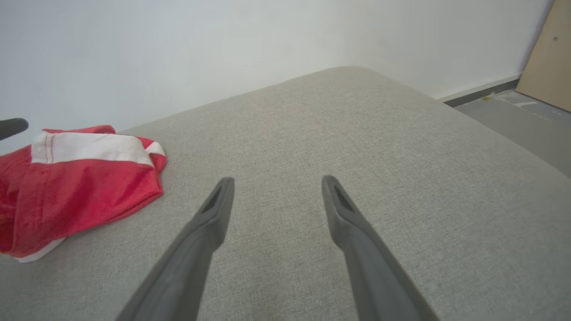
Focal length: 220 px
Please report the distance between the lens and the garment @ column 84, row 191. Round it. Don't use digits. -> Twenty-two centimetres
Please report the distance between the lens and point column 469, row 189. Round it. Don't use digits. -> Twenty centimetres
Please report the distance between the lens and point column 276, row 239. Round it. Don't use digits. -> Twenty centimetres
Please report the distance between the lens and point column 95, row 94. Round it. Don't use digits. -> Fifty-four centimetres
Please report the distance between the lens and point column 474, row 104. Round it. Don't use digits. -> Eighty-two centimetres
